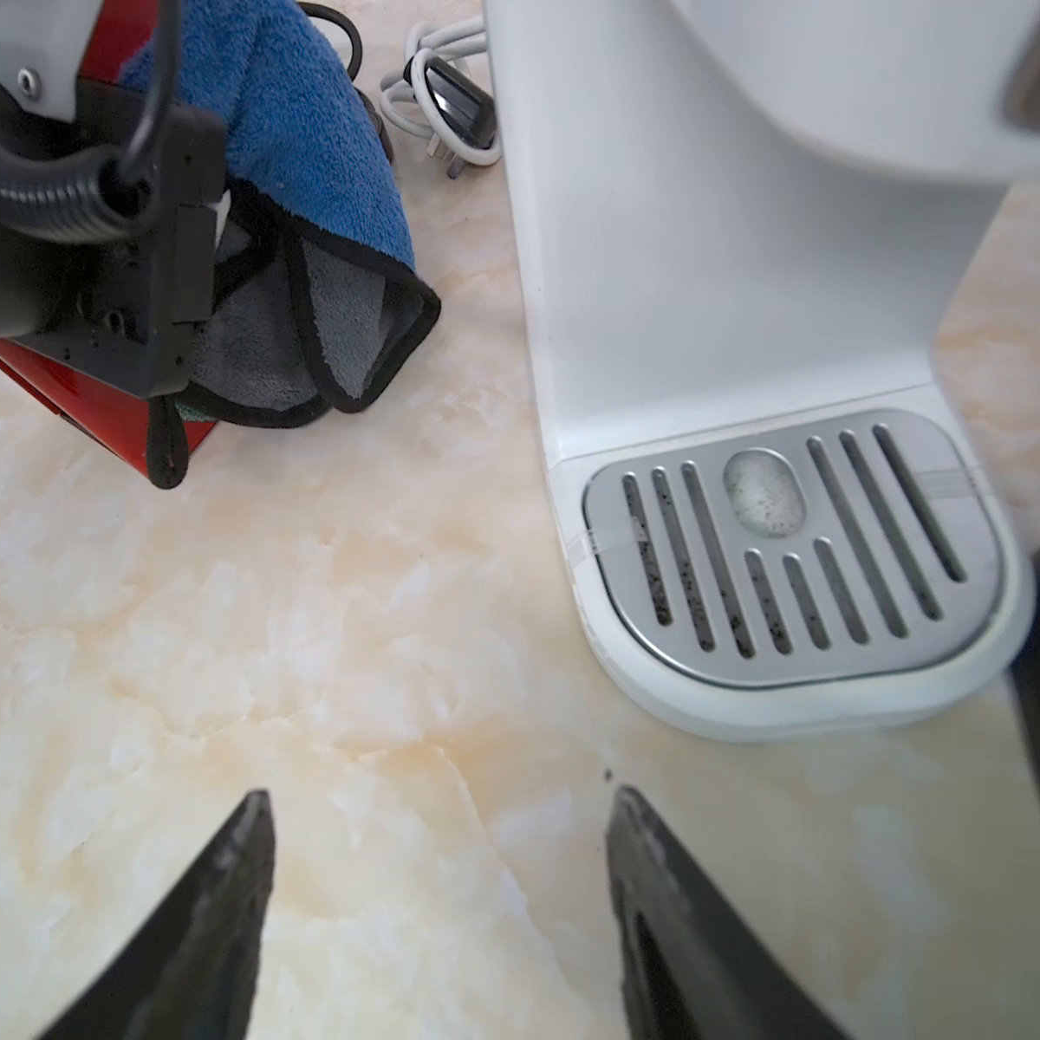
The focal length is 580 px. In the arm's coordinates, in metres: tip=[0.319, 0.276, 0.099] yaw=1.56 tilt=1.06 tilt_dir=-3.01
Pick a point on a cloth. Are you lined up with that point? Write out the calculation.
Cloth: at (309, 118)
Where the gripper would land if lowered straight down: (518, 864)
Offset right in the picture ≈ -0.042 m
Offset up in the picture ≈ 0.200 m
Picture right, in the arm's axes = (cos(yaw), sin(yaw)) = (cos(1.56), sin(1.56)) = (0.011, 1.000)
Picture up, in the arm's axes = (-sin(yaw), cos(yaw)) = (-1.000, 0.011)
Move = offset right · picture right + offset up · picture up = -0.042 · (0.011, 1.000) + 0.200 · (-1.000, 0.011) = (-0.200, -0.040) m
Target = tip + move = (0.319, 0.276) + (-0.200, -0.040) = (0.119, 0.236) m
Length of the move = √((-0.200)² + (-0.040)²) = 0.204 m
Lined up (within 0.02 m)? 0.204 ≥ 0.02, so no
